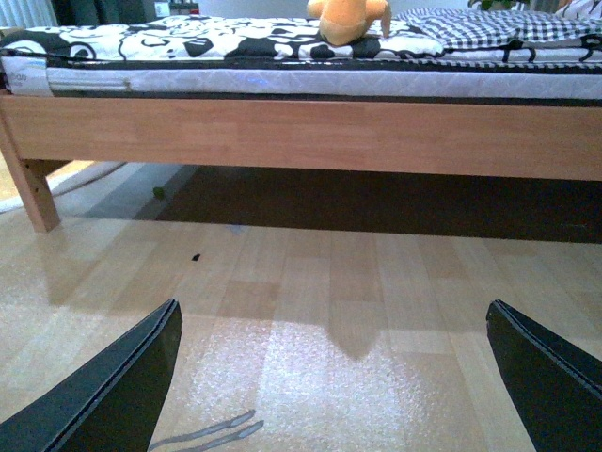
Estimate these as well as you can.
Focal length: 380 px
Could you tell me how far apart the point at (71,325) and the point at (136,344) really are?
A. 0.099 m
B. 0.906 m
C. 0.433 m
D. 0.207 m
B. 0.906 m

What's the distance from my viewpoint to the point at (136,344)?
A. 0.171 m
B. 0.019 m
C. 0.083 m
D. 0.040 m
C. 0.083 m

Depth estimate for the point at (351,73), please.
A. 0.856 m
B. 0.396 m
A. 0.856 m

How far is the point at (71,325) from where the picture was taken?
A. 0.566 m
B. 1.218 m
C. 0.830 m
D. 0.386 m
C. 0.830 m

What distance separates the point at (21,158) from the camera?
A. 1.019 m
B. 0.500 m
A. 1.019 m

Under 2 m from the camera, the point at (239,281)?
A. No
B. Yes
B. Yes

